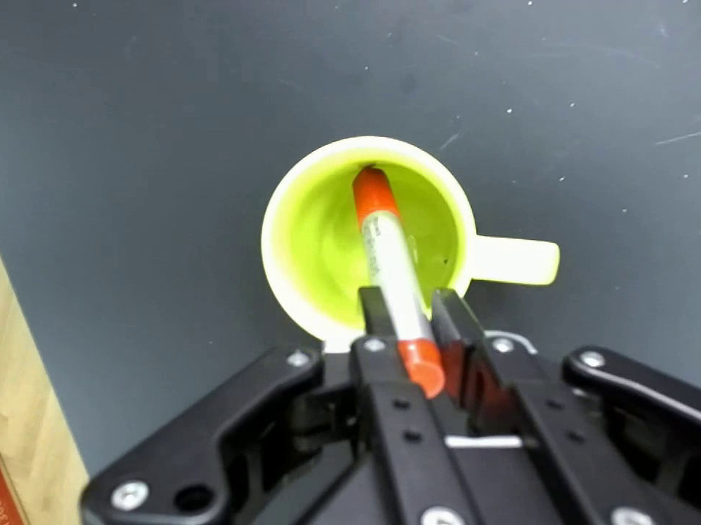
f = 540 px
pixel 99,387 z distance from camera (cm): 35.1
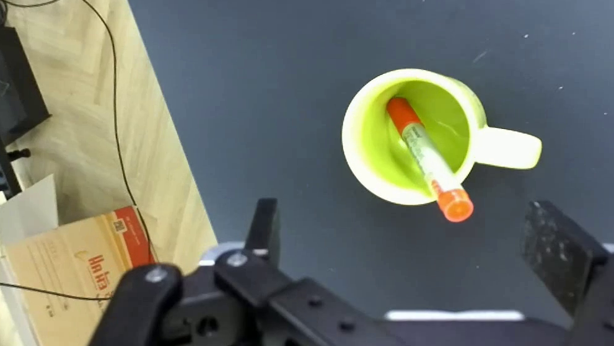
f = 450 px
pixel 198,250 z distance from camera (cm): 145.7
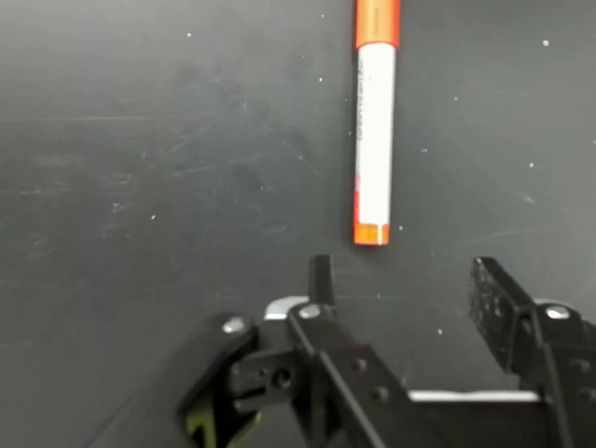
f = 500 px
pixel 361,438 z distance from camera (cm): 7.8
